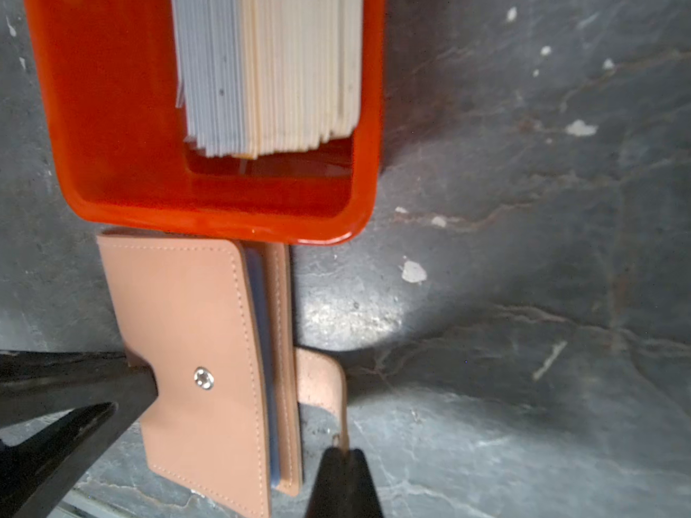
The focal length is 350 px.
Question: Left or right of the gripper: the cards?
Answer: left

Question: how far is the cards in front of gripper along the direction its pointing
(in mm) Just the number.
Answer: 17

